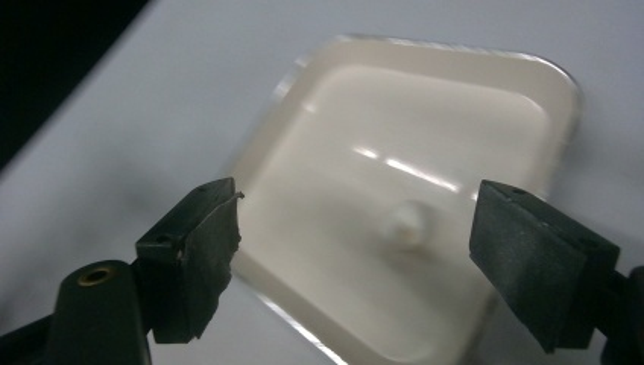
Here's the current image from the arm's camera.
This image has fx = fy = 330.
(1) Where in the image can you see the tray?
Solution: (533, 72)
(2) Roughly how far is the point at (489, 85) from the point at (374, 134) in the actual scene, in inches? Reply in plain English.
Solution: approx 2.4 inches
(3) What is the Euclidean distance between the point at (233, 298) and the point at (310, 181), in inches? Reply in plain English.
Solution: My estimate is 3.0 inches.
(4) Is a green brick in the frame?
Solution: no
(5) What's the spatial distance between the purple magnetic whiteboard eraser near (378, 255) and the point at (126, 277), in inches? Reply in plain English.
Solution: I'd need a view that shows the purple magnetic whiteboard eraser, and this one doesn't.
